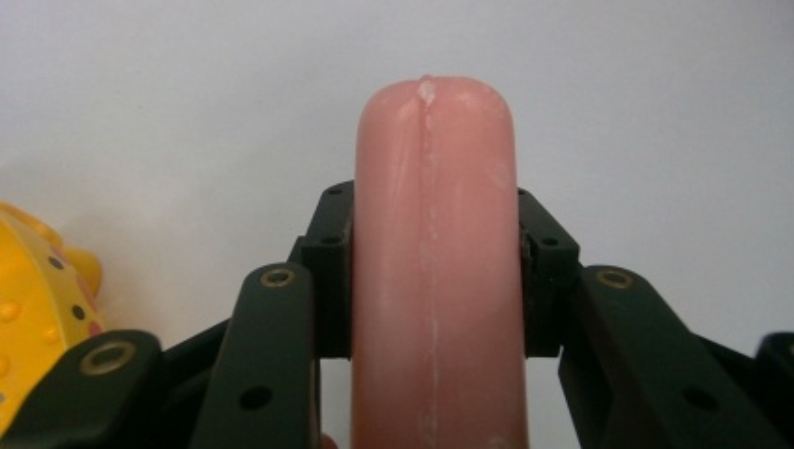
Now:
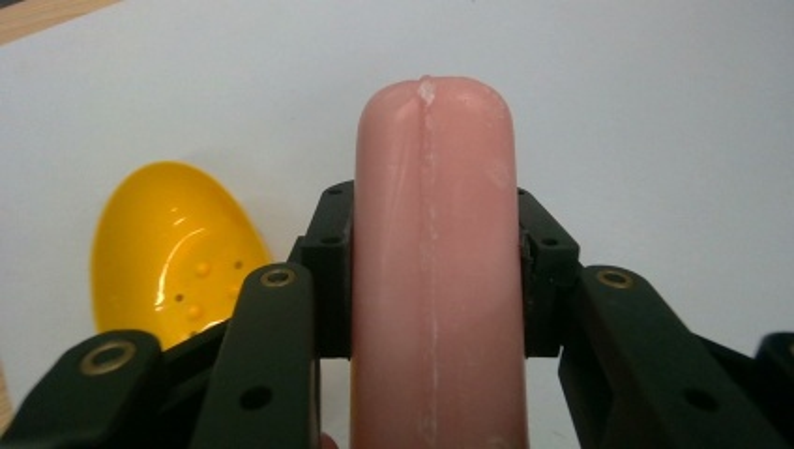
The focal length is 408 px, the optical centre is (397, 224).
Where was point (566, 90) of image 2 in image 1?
[467, 42]
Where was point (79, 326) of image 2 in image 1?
out of view
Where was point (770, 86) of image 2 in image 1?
[698, 16]
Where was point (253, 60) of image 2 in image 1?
[88, 41]
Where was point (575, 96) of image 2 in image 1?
[478, 47]
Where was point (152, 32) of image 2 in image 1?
out of view
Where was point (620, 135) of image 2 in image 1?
[532, 89]
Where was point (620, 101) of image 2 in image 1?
[531, 49]
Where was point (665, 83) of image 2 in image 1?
[582, 22]
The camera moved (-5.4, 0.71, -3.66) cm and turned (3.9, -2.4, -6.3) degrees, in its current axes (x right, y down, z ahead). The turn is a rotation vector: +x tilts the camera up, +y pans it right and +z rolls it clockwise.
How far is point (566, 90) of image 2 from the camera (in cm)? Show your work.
In image 1: (467, 42)
Lens distortion: small
Corrected for the turn = (467, 42) rotated by (-3.9, 2.4, 6.3) degrees = (500, 82)
Shift in x = 500 - 566 = -66 px
Pixels from centre = 500 - 397 = 103 px
Depth = (focal length · move right - pixels from centre · move ahead) / shift = (408 · (-5.4) - 103 · (-3.66)) / (-66) = (-2203.2 - (-376.98)) / (-66) = -1826.22 / (-66) = 27.7 cm
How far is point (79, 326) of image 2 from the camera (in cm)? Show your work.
In image 1: out of view, so can't triangulate
Depth ≈ 21.2 cm
